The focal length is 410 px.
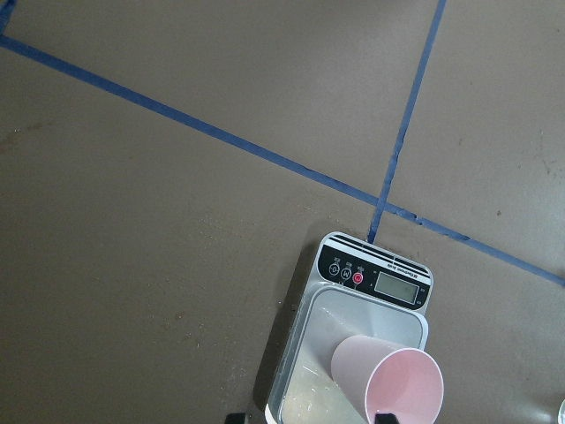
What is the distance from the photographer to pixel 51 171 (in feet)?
1.183

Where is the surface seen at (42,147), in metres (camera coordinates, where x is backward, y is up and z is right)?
(-0.358, 0.058, -0.210)

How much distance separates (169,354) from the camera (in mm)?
392

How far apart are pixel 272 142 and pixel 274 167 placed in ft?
0.084

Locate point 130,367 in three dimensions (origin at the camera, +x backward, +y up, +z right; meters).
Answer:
(-0.381, -0.142, -0.142)

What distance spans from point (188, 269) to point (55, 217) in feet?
0.413

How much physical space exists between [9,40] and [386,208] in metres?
0.400

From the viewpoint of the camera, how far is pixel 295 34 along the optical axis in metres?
0.435

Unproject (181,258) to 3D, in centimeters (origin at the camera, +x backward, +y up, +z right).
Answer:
(-39.7, -4.2, -9.8)

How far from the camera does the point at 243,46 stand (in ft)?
1.367

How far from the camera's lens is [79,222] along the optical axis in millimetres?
368

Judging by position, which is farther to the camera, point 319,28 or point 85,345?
point 319,28

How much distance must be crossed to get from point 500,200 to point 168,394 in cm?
45.3

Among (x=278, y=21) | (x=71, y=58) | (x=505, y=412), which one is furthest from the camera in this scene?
(x=505, y=412)

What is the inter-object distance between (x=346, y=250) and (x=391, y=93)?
19.2cm

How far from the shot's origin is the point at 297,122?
436 millimetres

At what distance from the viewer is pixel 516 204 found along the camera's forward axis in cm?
53.7

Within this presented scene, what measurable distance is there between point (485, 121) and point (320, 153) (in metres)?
0.235

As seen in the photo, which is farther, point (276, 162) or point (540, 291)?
point (540, 291)

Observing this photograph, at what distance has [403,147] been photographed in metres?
0.479

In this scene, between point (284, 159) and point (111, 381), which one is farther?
point (284, 159)

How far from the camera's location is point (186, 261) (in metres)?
0.398

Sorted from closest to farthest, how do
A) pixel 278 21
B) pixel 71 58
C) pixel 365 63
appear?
pixel 71 58
pixel 278 21
pixel 365 63
